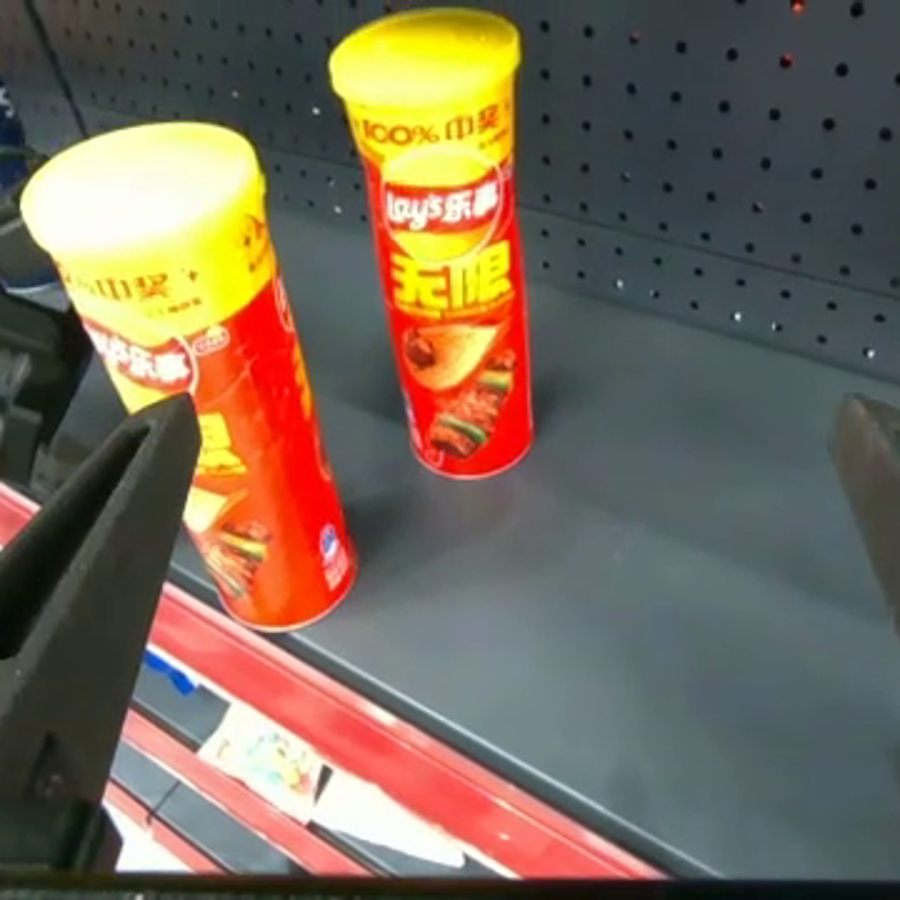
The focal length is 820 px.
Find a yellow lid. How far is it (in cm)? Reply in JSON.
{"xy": [426, 58], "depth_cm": 27.8}
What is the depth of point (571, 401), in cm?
45.5
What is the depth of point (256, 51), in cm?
54.8
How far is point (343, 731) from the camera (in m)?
0.351
